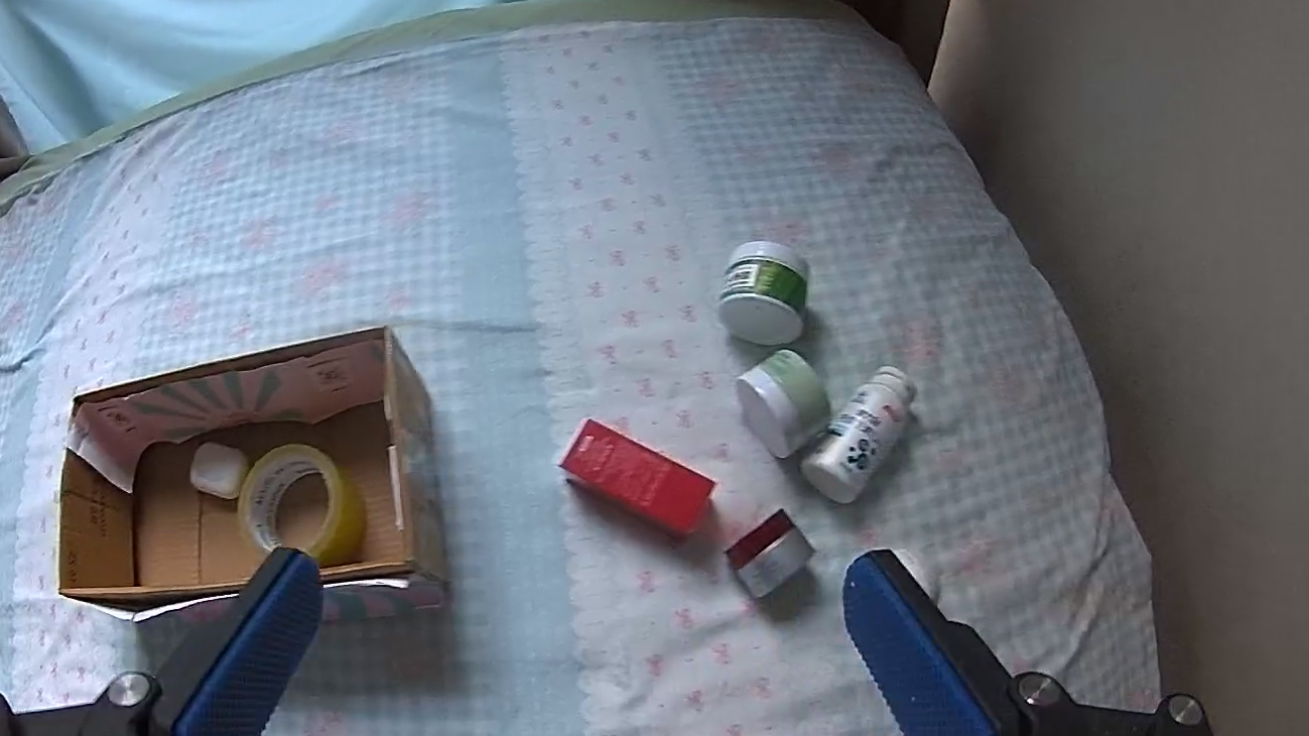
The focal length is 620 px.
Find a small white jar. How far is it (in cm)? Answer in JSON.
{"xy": [765, 281], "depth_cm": 44.5}
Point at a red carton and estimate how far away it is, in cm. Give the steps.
Position in the image: (603, 459)
Endpoints: (571, 443), (703, 512)
Span in the image = √((703 − 571)² + (512 − 443)²) = 149 px
True span ≈ 10.3 cm
Distance = focal length × true span / span in the image = 620 × 10.3 / 149 = 42.9 cm
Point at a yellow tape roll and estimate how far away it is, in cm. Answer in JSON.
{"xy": [288, 464], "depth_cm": 44.4}
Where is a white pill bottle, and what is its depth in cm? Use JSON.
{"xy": [871, 422], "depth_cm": 41.6}
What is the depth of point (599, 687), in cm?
39.3
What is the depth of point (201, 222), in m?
0.60
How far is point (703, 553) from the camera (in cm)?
43.1
